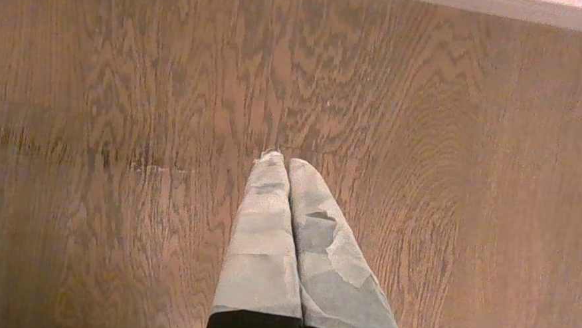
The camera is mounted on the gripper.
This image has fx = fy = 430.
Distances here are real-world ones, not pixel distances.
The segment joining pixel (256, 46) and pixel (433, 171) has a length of 32 cm.
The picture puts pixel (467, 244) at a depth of 66 cm.
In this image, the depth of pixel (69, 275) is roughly 56 cm.
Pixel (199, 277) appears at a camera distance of 60 cm.
